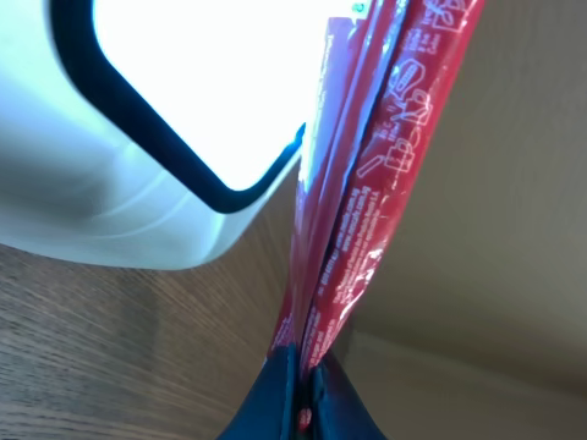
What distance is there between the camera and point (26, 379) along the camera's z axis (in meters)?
0.14

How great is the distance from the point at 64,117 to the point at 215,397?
0.869 feet

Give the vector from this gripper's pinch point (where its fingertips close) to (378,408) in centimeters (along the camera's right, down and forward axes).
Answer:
(16.4, 33.3, 67.1)

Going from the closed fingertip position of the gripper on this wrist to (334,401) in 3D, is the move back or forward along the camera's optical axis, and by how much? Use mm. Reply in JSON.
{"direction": "back", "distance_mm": 30}

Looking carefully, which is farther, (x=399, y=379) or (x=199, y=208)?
(x=399, y=379)

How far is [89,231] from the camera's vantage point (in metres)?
0.09

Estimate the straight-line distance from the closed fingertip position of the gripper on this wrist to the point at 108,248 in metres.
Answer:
0.06

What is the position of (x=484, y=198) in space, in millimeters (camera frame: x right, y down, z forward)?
(161, -18, 327)

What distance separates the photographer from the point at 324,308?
74 mm

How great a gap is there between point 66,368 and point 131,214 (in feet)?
0.34

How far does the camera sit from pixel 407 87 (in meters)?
0.06

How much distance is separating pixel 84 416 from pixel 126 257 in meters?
0.11

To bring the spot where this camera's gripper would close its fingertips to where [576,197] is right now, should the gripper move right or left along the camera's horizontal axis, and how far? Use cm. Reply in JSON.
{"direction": "right", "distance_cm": 20.8}

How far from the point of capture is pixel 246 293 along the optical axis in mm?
301

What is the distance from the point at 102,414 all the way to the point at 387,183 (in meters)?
0.18

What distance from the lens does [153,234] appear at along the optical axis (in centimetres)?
9.4

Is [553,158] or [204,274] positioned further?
[553,158]

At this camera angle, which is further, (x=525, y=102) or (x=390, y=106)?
(x=525, y=102)

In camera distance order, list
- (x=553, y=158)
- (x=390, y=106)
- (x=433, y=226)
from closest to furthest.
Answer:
(x=390, y=106), (x=553, y=158), (x=433, y=226)

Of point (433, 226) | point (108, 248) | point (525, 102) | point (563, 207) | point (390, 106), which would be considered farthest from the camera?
point (433, 226)

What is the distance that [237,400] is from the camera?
325mm

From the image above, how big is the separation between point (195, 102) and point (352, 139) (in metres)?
0.04

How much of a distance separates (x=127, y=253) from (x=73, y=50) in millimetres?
53

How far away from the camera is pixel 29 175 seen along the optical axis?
0.07 metres

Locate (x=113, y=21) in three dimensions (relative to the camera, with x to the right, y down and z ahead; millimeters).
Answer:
(-28, -31, 62)

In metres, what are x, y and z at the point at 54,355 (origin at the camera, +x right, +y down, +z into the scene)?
(-0.088, 0.050, 0.148)

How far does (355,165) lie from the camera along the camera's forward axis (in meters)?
0.07
